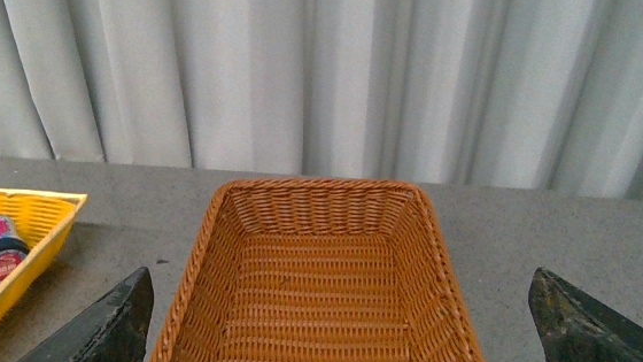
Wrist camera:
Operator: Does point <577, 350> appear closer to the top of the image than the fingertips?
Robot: No.
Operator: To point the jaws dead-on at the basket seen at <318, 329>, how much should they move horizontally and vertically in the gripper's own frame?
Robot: You'd move 1 inch to the right and 11 inches down.
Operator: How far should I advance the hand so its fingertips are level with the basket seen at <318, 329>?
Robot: Still 9 inches.
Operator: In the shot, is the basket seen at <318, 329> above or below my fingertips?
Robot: In the shot, the basket seen at <318, 329> is below the fingertips.
